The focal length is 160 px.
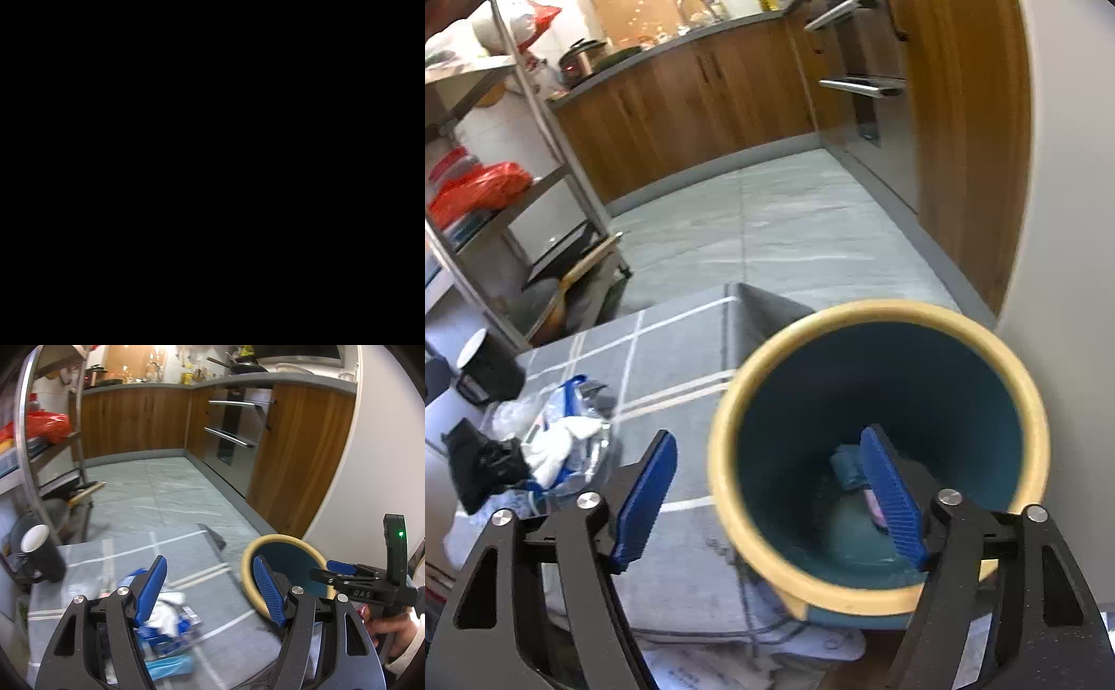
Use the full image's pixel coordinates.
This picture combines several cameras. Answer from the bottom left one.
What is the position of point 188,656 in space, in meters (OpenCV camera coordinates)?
(-0.036, 0.224, 0.194)

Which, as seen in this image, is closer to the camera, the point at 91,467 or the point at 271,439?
the point at 271,439

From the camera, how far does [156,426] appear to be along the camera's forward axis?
1335 millimetres

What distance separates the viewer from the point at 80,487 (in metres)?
0.566

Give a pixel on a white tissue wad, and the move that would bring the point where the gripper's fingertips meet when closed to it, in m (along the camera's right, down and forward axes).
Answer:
(167, 613), offset (-0.063, 0.104, 0.074)

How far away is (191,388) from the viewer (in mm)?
1189

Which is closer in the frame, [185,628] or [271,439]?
[185,628]

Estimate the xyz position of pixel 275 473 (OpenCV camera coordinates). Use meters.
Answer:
(0.279, -0.196, 0.647)

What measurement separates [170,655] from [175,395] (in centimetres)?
174.4

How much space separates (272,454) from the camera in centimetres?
63.7

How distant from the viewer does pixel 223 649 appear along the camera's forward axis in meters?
0.210

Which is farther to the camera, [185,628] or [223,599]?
[223,599]

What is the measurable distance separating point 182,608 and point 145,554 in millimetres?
172

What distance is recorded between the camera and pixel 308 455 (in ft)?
1.573

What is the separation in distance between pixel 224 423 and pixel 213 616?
40.14 inches

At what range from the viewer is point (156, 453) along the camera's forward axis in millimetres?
1510

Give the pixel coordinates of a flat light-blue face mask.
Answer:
(170, 666)

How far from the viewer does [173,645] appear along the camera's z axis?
197 millimetres

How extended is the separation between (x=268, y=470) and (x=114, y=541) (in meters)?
0.658
